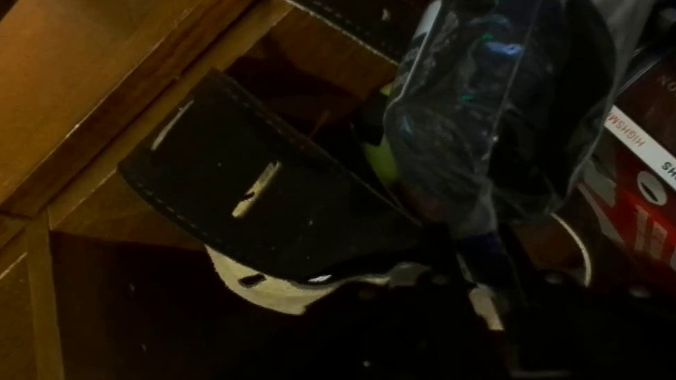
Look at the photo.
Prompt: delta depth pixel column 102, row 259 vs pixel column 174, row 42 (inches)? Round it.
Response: Roughly 2 in

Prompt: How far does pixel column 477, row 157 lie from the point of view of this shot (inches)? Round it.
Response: Roughly 6 in

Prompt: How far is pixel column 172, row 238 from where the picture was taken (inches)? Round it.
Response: Roughly 11 in

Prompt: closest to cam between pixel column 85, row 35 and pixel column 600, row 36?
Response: Pixel column 600, row 36

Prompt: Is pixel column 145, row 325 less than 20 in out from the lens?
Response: Yes

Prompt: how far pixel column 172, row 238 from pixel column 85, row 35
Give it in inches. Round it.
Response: Roughly 4 in

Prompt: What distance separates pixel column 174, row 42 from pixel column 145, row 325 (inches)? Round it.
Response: Roughly 5 in

